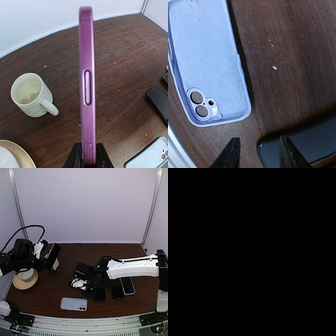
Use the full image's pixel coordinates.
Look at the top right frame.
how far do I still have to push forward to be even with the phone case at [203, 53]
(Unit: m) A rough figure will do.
Approx. 0.07 m.

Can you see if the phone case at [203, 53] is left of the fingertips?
Yep.

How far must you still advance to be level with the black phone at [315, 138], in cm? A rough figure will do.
Estimated 4 cm.

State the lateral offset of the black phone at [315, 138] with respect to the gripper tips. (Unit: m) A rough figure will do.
Looks like 0.07 m to the right.

